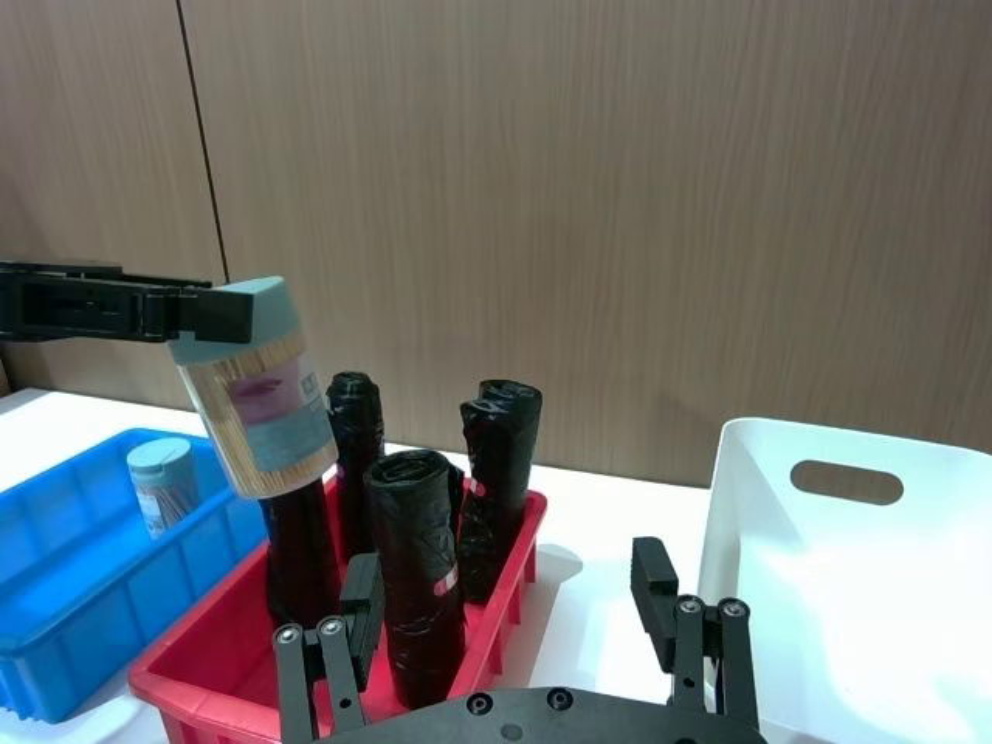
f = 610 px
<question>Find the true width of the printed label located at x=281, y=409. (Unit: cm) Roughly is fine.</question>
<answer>3</answer>
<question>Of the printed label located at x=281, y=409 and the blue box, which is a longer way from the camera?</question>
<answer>blue box</answer>
